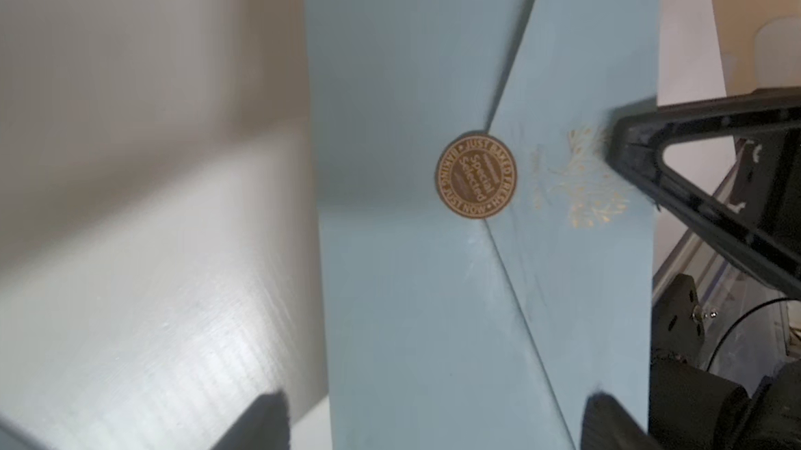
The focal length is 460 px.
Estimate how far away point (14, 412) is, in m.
0.13
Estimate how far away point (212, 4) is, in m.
0.16
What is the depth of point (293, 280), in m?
0.18
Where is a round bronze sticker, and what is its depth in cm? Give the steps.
Pixel: (474, 176)
Edges: (457, 214), (495, 138)
Apparent size = sqrt((495 - 457)^2 + (214 - 138)^2) = 85 px
True size ≈ 2.6 cm
Depth = focal length * true size / apparent size = 460 * 2.6 / 85 = 14.1 cm
